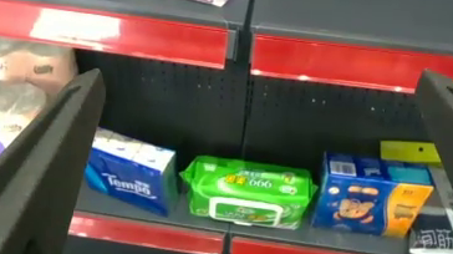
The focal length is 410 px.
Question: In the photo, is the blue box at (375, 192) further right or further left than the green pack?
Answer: right

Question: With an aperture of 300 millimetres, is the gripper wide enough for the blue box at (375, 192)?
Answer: yes

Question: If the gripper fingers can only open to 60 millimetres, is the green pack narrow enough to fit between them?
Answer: no

